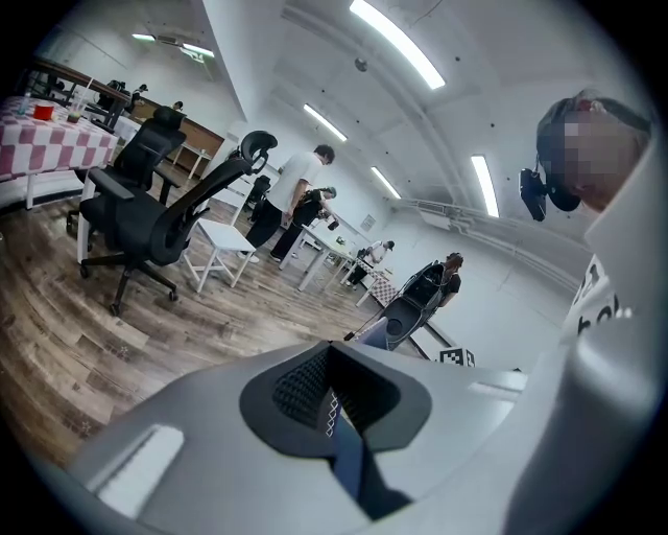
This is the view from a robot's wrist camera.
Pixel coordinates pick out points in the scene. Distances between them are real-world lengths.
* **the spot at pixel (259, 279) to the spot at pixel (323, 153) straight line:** 5.6 feet
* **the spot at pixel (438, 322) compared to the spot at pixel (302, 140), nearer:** The spot at pixel (438, 322)
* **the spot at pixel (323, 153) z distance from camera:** 5.5 feet
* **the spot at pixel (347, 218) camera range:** 17.9 feet
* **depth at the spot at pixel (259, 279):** 5.7 feet
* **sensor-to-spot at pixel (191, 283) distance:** 3.3 feet
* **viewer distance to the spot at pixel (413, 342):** 10.6 feet
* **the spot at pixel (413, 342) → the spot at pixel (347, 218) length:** 14.2 feet
